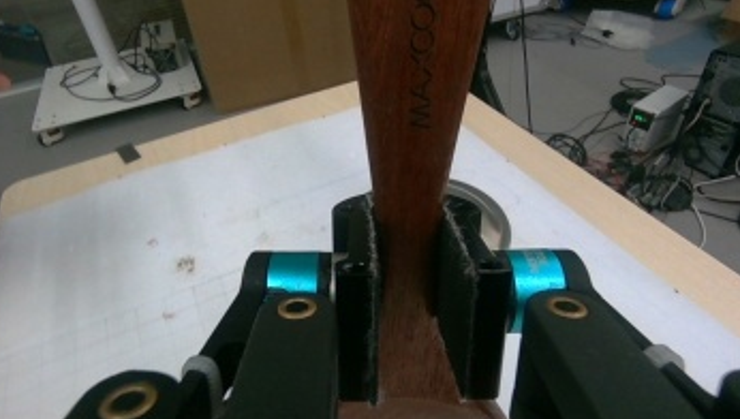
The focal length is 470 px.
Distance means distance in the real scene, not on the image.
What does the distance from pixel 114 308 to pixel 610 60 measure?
2288 mm

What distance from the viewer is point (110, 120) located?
6.289 feet

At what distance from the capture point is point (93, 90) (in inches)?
77.47

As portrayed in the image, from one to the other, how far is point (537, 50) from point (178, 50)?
1.66 meters

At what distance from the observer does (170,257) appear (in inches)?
16.45

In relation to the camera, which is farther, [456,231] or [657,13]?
[657,13]

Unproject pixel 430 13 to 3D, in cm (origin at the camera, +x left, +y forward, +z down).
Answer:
(-0.8, 6.5, -2.7)

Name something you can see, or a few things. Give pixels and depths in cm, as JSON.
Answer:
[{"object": "handle", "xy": [415, 67], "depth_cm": 6.9}]

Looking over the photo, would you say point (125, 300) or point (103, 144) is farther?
point (103, 144)

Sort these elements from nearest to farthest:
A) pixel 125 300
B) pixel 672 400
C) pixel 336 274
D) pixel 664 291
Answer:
pixel 672 400 < pixel 336 274 < pixel 664 291 < pixel 125 300

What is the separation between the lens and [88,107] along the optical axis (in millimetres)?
1850

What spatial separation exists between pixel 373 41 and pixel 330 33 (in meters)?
1.94

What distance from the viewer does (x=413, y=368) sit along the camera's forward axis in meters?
0.10

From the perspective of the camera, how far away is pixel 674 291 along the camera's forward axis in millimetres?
357

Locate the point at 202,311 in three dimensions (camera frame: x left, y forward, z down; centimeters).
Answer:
(13.6, 36.9, 8.2)

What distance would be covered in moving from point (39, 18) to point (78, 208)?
7.235 feet

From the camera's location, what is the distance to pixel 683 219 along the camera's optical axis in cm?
132.4

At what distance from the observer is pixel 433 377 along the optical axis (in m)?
0.10
